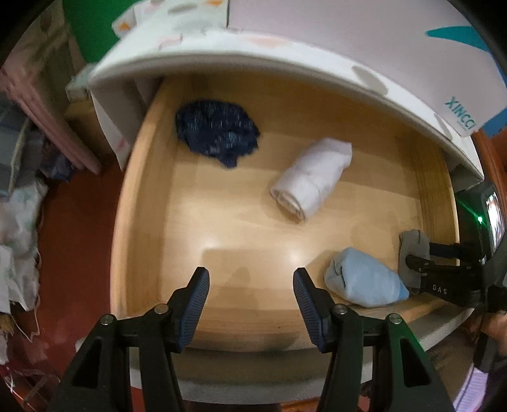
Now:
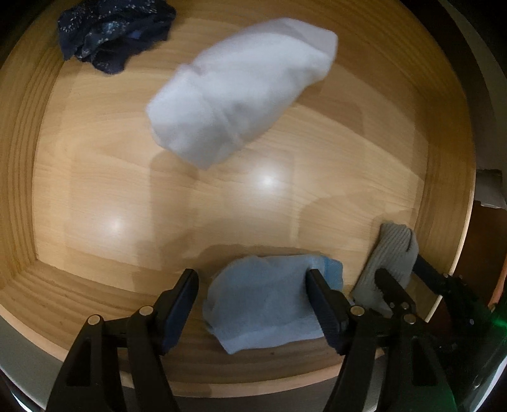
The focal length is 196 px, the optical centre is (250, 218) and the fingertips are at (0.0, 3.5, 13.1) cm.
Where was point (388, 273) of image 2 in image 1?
[416, 257]
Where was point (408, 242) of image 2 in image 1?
[418, 238]
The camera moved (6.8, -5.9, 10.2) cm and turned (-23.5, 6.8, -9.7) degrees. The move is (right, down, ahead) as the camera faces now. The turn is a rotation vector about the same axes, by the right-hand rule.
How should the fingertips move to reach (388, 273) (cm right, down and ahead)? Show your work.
Match in image 1: (416, 257)
Lens distortion: too large to triangulate
Depth by eye ≈ 14.4 cm
Right of the camera ≈ 12.9 cm
Down from the camera ≈ 5.2 cm
Offset = (right, down, depth) - fingertips = (12.9, 5.2, 14.4) - (0.0, 3.5, 13.1) = (12.9, 1.7, 1.3) cm
If I closed now, would that point be between the fingertips? no
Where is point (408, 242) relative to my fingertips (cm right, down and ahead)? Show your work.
Match in image 1: (418, 238)
Lens distortion: too large to triangulate
Depth by eye ≈ 14.3 cm
Right of the camera ≈ 15.4 cm
Down from the camera ≈ 2.3 cm
Offset = (right, down, depth) - fingertips = (15.4, 2.3, 14.3) - (0.0, 3.5, 13.1) = (15.4, -1.2, 1.2) cm
If I closed now, would that point be between the fingertips? no
